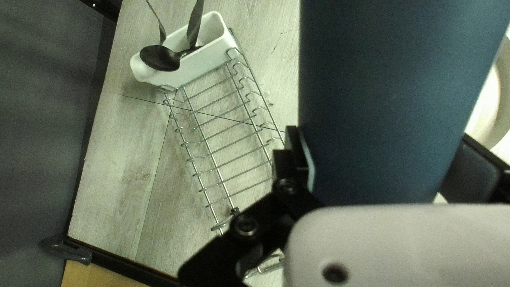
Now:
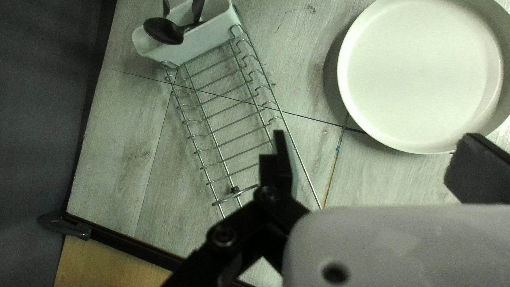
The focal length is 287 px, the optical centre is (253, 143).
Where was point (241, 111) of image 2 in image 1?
[239, 131]
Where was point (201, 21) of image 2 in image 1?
[197, 46]
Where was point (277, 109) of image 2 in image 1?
[275, 129]
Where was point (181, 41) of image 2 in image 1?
[177, 67]
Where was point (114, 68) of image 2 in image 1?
[114, 91]
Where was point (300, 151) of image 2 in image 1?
hidden
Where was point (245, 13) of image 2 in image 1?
[241, 35]
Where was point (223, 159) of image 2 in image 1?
[222, 180]
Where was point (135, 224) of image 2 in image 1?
[135, 246]
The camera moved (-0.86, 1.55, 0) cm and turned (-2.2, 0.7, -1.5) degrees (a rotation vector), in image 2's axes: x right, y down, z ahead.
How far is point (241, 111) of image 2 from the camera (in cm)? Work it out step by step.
Same point in image 1: (239, 131)
Lens distortion: small
With the camera's turn undone = (239, 131) rotated by (2.2, -0.7, 1.5) degrees = (236, 120)
Disparity in y = 120 - 111 = 9 px, too small to triangulate
Depth: about 49.6 cm
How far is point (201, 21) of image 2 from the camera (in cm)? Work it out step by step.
Same point in image 1: (197, 46)
Lens distortion: small
With the camera's turn undone = (197, 46) rotated by (2.2, -0.7, 1.5) degrees = (195, 32)
Disparity in y = 32 - 21 = 11 px
Pixels from centre = 32 - 143 = -111 px
Depth = (focal length * move down - pixels from centre * move ahead) / disparity = (287 * 1.55 - (-111) * 0) / 11 = (444.85 - 0) / 11 = 444.85 / 11 = 40.4 cm
